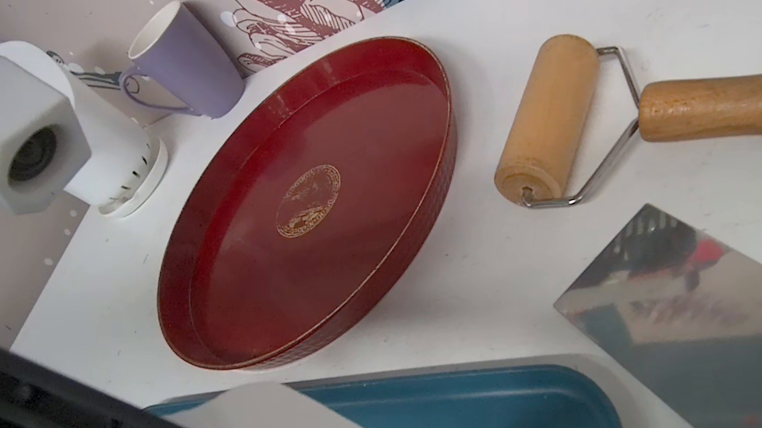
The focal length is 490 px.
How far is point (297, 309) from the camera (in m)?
0.359
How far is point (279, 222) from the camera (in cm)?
42.6
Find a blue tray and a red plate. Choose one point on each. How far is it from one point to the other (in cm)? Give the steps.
Blue tray: at (534, 418), depth ≈ 23.3 cm
Red plate: at (313, 207), depth ≈ 41.1 cm
Difference across the image ≈ 19.4 cm
Depth difference = 41.1 - 23.3 = 17.8 cm
Total distance = √(difference across the image² + depth difference²) = √(19.4² + 17.8²) = 26.3 cm
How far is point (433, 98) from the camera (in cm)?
39.1
